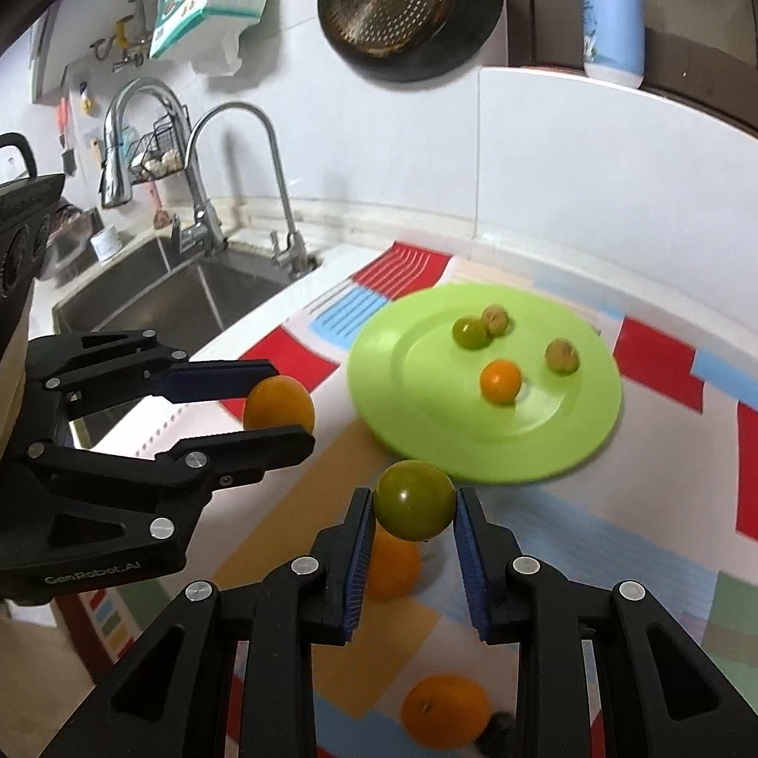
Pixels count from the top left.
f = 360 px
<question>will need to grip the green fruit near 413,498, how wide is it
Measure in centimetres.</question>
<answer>2.6cm</answer>
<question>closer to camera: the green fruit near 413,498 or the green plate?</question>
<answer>The green fruit</answer>
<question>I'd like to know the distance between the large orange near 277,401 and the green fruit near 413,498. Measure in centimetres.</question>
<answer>6.9cm</answer>
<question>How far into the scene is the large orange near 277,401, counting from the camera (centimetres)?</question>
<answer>13.8cm</answer>
